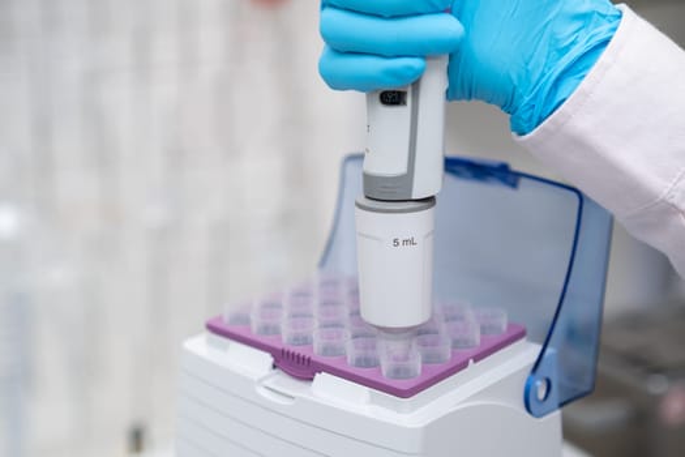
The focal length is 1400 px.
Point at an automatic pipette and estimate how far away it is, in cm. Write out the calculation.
Location: (402, 201)
Opposite edges: (389, 334), (431, 58)
Span in pixels = √((431 − 389)² + (334 − 58)²) = 279 px
Physical span ≈ 11.1 cm
Depth = focal length × physical span / span in pixels = 1400 × 11.1 / 279 = 55.7 cm
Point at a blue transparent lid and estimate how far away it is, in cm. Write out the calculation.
Location: (513, 263)
Opposite edges: (351, 156), (599, 328)
Span in pixels = √((599 − 351)² + (328 − 156)²) = 302 px
Physical span ≈ 13.8 cm
Depth = focal length × physical span / span in pixels = 1400 × 13.8 / 302 = 64.0 cm
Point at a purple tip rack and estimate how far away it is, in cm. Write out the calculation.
Location: (363, 376)
Opposite edges: (206, 327), (522, 337)
Span in pixels = √((522 − 206)² + (337 − 327)²) = 316 px
Physical span ≈ 13.0 cm
Depth = focal length × physical span / span in pixels = 1400 × 13.0 / 316 = 57.6 cm
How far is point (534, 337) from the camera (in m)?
0.63
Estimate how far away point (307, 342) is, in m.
0.59
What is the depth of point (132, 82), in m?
0.85
